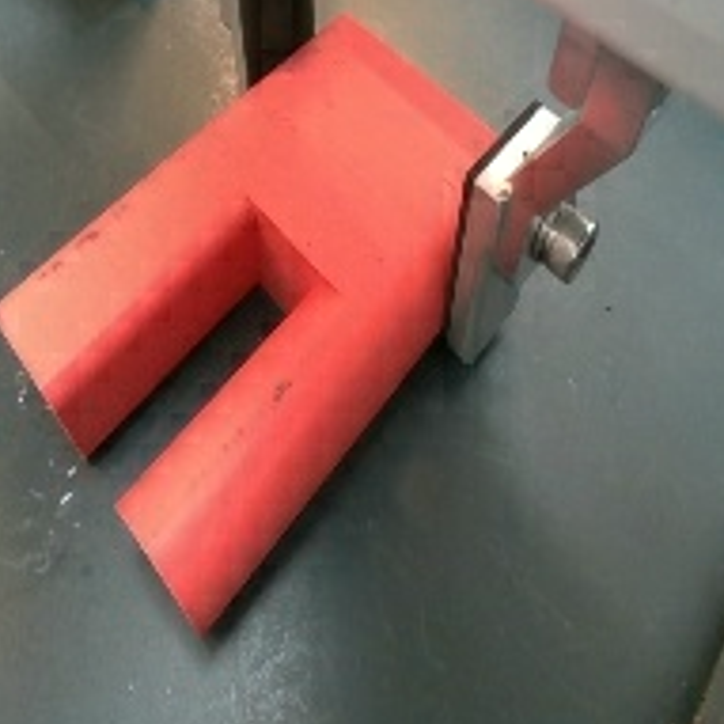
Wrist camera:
Quick one: pixel (1, 172) or pixel (475, 271), which is farther out from the camera? Answer in a sentence. Depth comparison of pixel (475, 271) and pixel (1, 172): the farther is pixel (1, 172).
Estimate the distance from the camera to pixel (343, 540). Round it. Answer in a sentence. The camera's distance to pixel (343, 540) comes out to 12 centimeters.
At what distance from the camera does pixel (517, 138) appear? Round it. Answer in a sentence. Pixel (517, 138) has a depth from the camera of 11 centimeters.
What distance is pixel (479, 524) from the camera at? Round it. Answer in a sentence. In camera coordinates, pixel (479, 524) has a depth of 13 centimeters.
Judging from the image, how far is pixel (517, 138) from pixel (506, 665)? Round it. Answer in a sentence. The direct distance between pixel (517, 138) and pixel (506, 665) works out to 8 centimeters.
What distance is there between pixel (547, 327) and pixel (343, 540)? Round it. Answer in a sentence. Measured in 3D, the distance from pixel (547, 327) to pixel (343, 540) is 6 centimeters.
